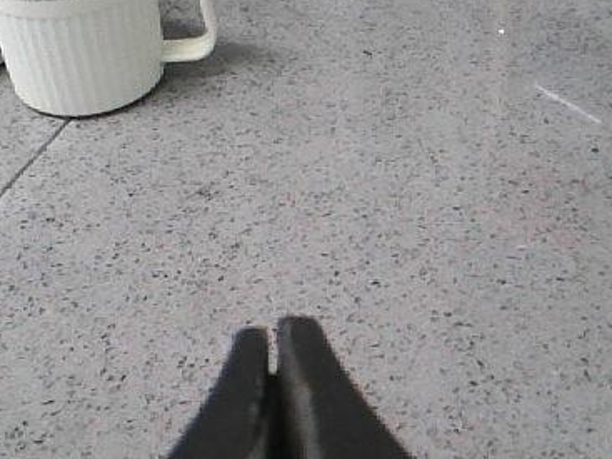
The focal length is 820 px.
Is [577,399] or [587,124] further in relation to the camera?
[587,124]

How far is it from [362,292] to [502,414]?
0.211 ft

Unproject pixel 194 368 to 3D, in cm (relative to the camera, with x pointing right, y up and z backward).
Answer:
(-3.8, -4.6, -27.9)

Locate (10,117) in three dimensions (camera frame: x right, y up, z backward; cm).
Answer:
(-14.2, 5.4, -38.7)

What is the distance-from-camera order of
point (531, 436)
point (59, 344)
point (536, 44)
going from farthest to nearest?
1. point (536, 44)
2. point (59, 344)
3. point (531, 436)

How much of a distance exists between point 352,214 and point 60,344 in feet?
0.403

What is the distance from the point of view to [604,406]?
0.268m

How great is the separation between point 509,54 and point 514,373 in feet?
0.656

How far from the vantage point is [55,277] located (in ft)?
1.015

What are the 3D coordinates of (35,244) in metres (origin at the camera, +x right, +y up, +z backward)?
(-0.107, -0.006, -0.323)

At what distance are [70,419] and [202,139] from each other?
0.150 metres

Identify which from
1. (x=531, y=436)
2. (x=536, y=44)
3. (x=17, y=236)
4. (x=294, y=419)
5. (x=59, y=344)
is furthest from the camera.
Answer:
(x=536, y=44)

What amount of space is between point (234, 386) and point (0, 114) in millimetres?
334

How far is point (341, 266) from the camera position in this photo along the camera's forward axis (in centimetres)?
31.2

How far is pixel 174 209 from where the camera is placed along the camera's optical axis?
33.7 cm

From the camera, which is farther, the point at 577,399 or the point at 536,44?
the point at 536,44

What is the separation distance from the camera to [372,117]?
0.381 metres

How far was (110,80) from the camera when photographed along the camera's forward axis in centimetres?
37.3

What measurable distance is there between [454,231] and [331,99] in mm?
103

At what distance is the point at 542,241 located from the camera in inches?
12.65

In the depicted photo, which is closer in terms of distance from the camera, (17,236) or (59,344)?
(59,344)

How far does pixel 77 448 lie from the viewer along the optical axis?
0.846 ft

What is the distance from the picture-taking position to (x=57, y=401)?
27.0cm
